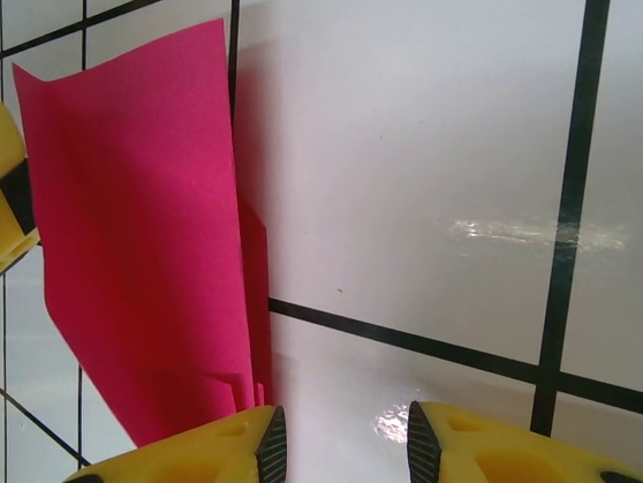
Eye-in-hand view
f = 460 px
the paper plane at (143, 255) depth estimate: 14.4 centimeters
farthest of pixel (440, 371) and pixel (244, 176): pixel (244, 176)
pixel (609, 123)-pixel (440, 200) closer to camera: pixel (609, 123)
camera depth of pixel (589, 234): 8.3 centimeters
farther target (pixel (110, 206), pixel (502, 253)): pixel (110, 206)
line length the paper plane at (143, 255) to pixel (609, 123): 12.8 centimeters
